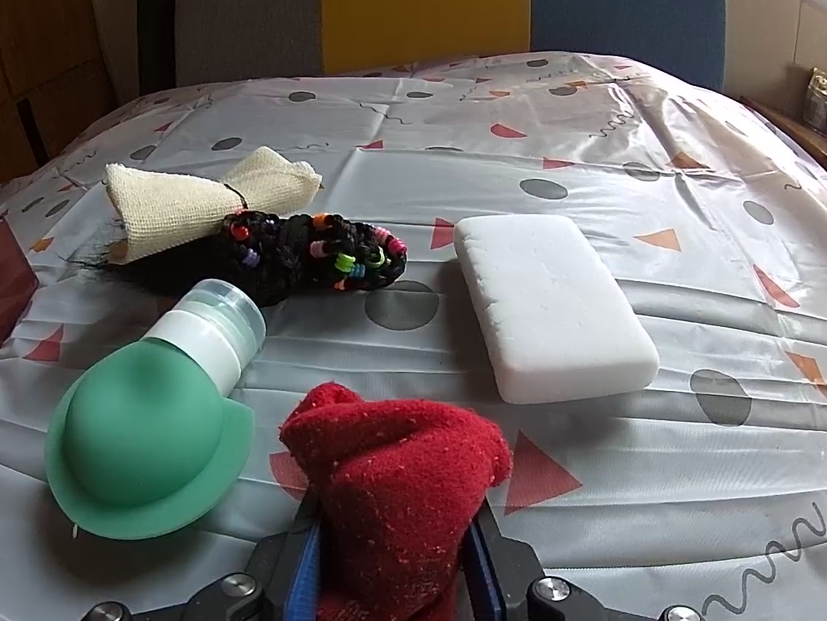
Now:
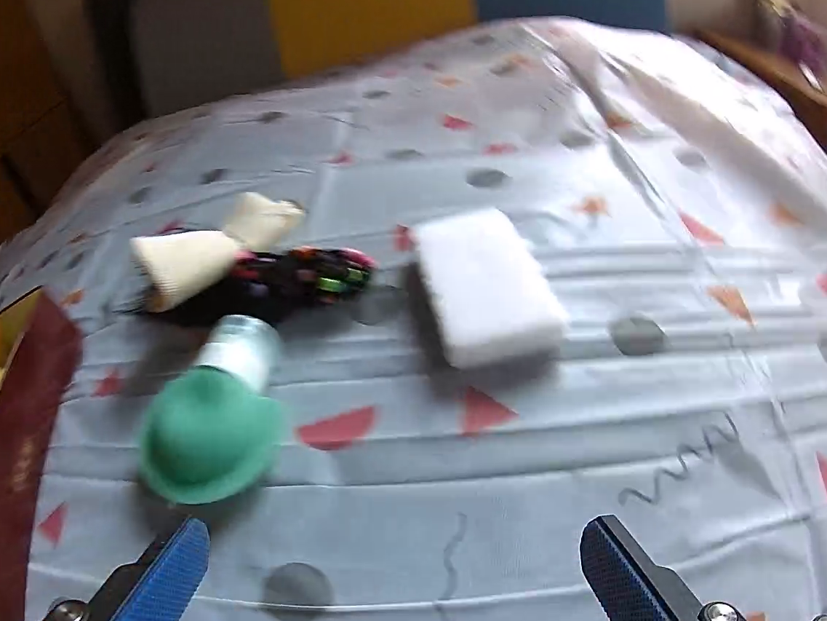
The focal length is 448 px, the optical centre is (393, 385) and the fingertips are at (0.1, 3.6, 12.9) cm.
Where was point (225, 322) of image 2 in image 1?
[199, 287]
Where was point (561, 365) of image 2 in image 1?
[633, 420]
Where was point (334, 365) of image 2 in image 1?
[336, 375]
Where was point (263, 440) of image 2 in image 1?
[221, 463]
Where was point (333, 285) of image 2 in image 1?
[352, 266]
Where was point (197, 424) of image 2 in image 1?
[129, 419]
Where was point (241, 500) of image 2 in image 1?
[177, 547]
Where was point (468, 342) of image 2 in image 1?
[530, 365]
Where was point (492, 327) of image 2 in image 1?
[564, 349]
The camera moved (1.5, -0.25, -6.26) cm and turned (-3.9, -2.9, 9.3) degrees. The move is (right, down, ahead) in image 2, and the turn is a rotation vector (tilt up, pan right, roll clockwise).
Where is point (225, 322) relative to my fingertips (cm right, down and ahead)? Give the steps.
Same point in image 1: (199, 287)
Lens distortion: large, but it mostly cancels out here
Without the rotation = (199, 287) rotated by (3.9, 2.9, -9.3) degrees = (207, 288)
Disparity in y = 288 - 322 = -34 px
Pixels from centre = 288 - 385 = -97 px
Depth = (focal length * move down - pixels from centre * move ahead) / disparity = (448 * (-0.25) - (-97) * (-6.26)) / (-34) = (-112 - 607.22) / (-34) = -719.22 / (-34) = 21.2 cm
Right of the camera: about -8.4 cm
Down from the camera: about -3.2 cm
From the fingertips = (right, down, depth) - fingertips = (-8.4, -3.2, 21.2) - (0.1, 3.6, 12.9) = (-8.5, -6.8, 8.3) cm
Between the fingers? no
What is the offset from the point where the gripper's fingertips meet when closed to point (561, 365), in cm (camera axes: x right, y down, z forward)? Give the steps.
Same point in image 1: (633, 420)
Lens distortion: too large to triangulate
Depth by eye: about 19.9 cm
Right of the camera: about 7.8 cm
Down from the camera: about -0.9 cm
From the fingertips = (right, down, depth) - fingertips = (7.8, -0.9, 19.9) - (0.1, 3.6, 12.9) = (7.7, -4.5, 7.0) cm
Between the fingers? no
